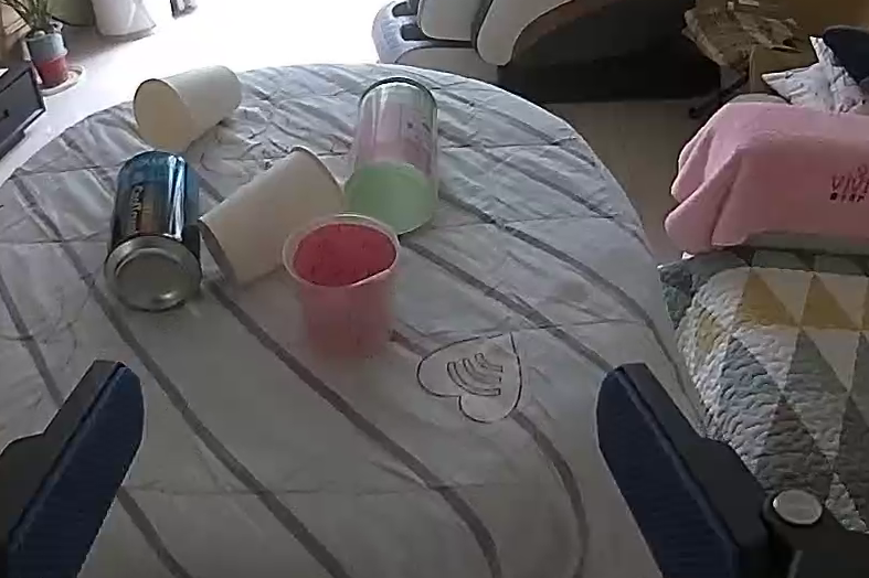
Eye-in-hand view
Q: If the arm reached for the image centre instead of the striped grey cloth @ (x=269, y=486), which way would it need to shift to reach the striped grey cloth @ (x=269, y=486), left or right?
A: left
Q: Swinging the camera to the right, is the white paper cup lost from view later or earlier than the middle of the current shot?
A: earlier
Q: Would a gripper entering from the left border of the photo reach the white paper cup sooner than one entering from the right border?
A: yes
